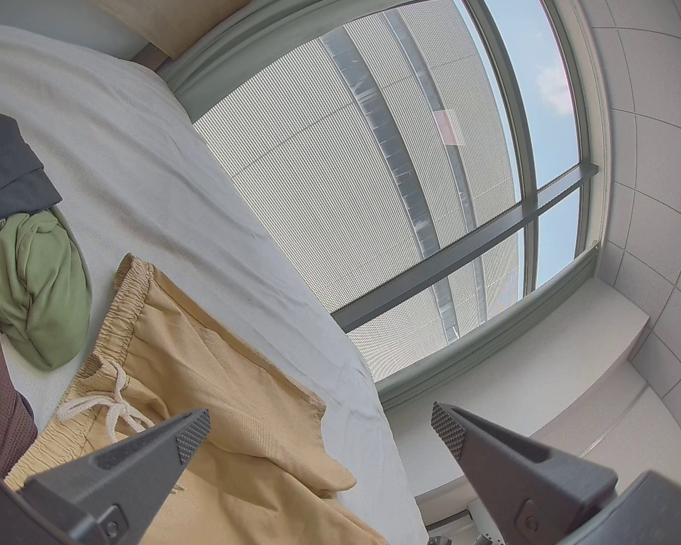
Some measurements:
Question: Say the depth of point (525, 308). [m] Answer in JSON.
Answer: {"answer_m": 1.76}

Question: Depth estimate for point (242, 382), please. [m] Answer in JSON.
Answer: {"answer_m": 0.31}

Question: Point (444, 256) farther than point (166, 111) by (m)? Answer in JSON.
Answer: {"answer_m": 0.97}

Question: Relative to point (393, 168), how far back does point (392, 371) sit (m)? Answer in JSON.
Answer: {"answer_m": 0.65}

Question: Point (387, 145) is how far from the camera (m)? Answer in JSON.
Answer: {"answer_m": 1.14}

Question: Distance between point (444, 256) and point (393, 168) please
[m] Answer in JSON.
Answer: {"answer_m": 0.67}

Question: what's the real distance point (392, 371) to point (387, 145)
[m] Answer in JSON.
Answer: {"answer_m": 1.63}

